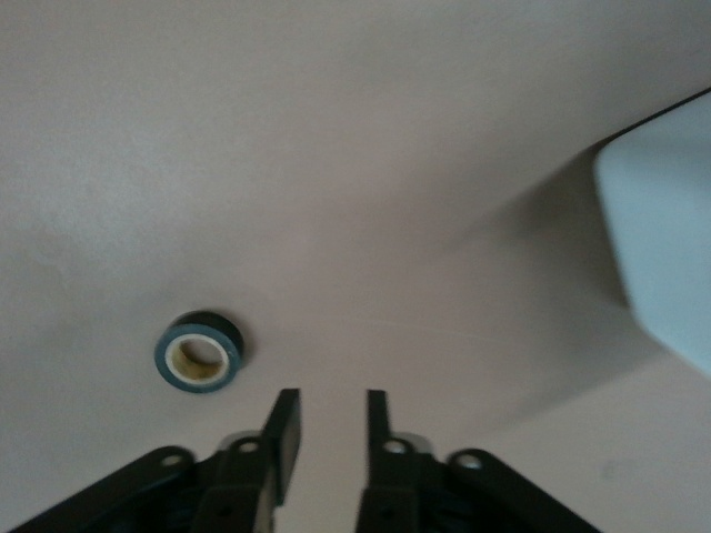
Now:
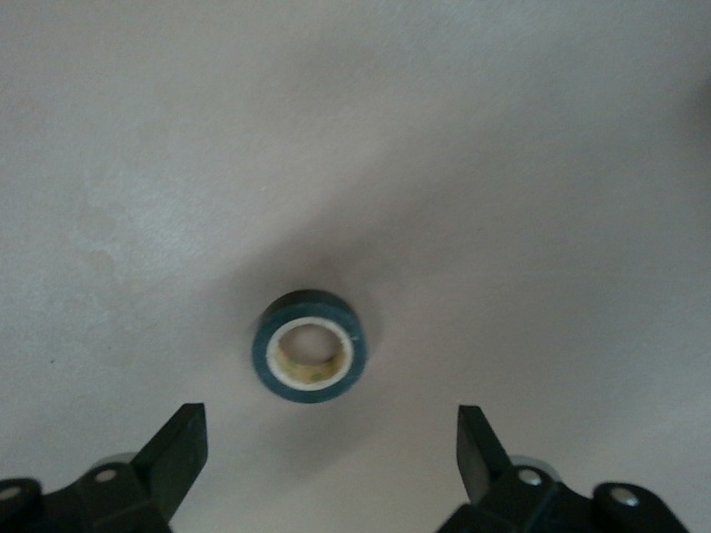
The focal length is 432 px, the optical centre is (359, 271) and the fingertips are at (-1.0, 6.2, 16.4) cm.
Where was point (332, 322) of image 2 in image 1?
[215, 340]
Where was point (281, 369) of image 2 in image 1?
[175, 366]
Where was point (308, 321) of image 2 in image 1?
[197, 337]
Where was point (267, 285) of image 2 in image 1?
[175, 304]
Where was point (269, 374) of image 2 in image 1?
[166, 369]
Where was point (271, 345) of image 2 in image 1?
[169, 349]
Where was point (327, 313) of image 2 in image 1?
[212, 334]
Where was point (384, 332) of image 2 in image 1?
[257, 351]
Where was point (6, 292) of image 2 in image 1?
out of view
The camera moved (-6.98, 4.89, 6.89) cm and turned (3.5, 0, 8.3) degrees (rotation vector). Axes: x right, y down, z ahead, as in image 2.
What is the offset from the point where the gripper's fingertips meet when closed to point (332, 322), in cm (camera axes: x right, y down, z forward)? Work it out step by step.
In image 1: (215, 340)
Lens distortion: small
Corrected for the turn = (215, 340) rotated by (-3.5, 0, -8.3) degrees = (227, 388)
Shift in x = 227 - 332 = -105 px
Pixels from centre = 227 - 359 = -132 px
Depth = (focal length * move right - pixels from centre * move ahead) / shift = (432 * (-6.98) - (-132) * 6.89) / (-105) = (-3015.36 - (-909.48)) / (-105) = -2105.88 / (-105) = 20.1 cm
Right of the camera = (x - centre x) * depth / focal length = (332 - 359) * 20.1 / 432 = -1.3 cm
Down from the camera = (y - centre y) * depth / focal length = (322 - 271) * 20.1 / 432 = 2.4 cm
From the fingertips = (right, down, depth) - fingertips = (-1.3, 2.4, 20.1) - (-1.0, 6.2, 16.4) = (-0.3, -3.8, 3.7) cm
Between the fingers? no
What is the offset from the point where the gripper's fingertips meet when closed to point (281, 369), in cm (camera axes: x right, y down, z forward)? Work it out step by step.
In image 1: (175, 366)
Lens distortion: small
Corrected for the turn = (175, 366) rotated by (-3.5, 0, -8.3) degrees = (190, 420)
Shift in x = 190 - 281 = -91 px
Pixels from centre = 190 - 359 = -169 px
Depth = (focal length * move right - pixels from centre * move ahead) / shift = (432 * (-6.98) - (-169) * 6.89) / (-91) = (-3015.36 - (-1164.41)) / (-91) = -1850.95 / (-91) = 20.3 cm
Right of the camera = (x - centre x) * depth / focal length = (281 - 359) * 20.3 / 432 = -3.7 cm
Down from the camera = (y - centre y) * depth / focal length = (369 - 271) * 20.3 / 432 = 4.6 cm
From the fingertips = (right, down, depth) - fingertips = (-3.7, 4.6, 20.3) - (-1.0, 6.2, 16.4) = (-2.7, -1.6, 3.9) cm
Between the fingers? no
